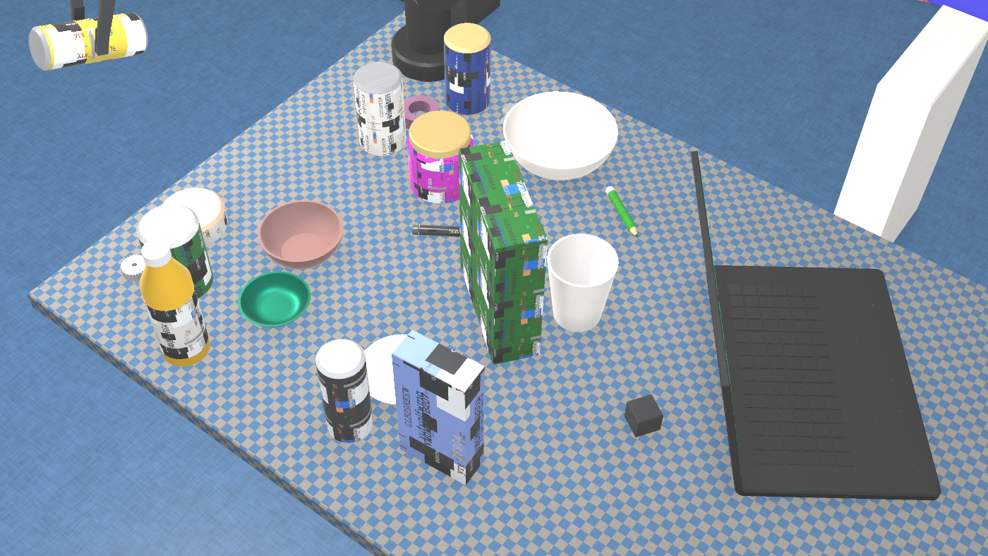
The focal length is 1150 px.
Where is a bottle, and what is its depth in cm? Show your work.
Position in the image: (173, 306)
Edge pixels: (147, 310), (196, 294)
Apparent size = √((196 - 147)² + (310 - 294)²) = 52 px
Real size ≈ 5.6 cm
Depth = focal length · real size / apparent size = 1150 · 5.6 / 52 = 123.8 cm
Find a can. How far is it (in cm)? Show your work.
Position in the image: (380, 109)
Edge pixels: (377, 62), (382, 156)
Apparent size = √((382 - 377)² + (156 - 62)²) = 94 px
Real size ≈ 13.2 cm
Depth = focal length · real size / apparent size = 1150 · 13.2 / 94 = 161.5 cm
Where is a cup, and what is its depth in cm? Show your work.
Position in the image: (580, 269)
Edge pixels: (579, 233), (590, 328)
Apparent size = √((590 - 579)² + (328 - 233)²) = 96 px
Real size ≈ 11.7 cm
Depth = focal length · real size / apparent size = 1150 · 11.7 / 96 = 140.2 cm
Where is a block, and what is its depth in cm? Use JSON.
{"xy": [643, 415], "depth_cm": 131.0}
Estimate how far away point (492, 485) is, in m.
1.285
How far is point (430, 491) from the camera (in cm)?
127.9
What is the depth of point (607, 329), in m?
1.431
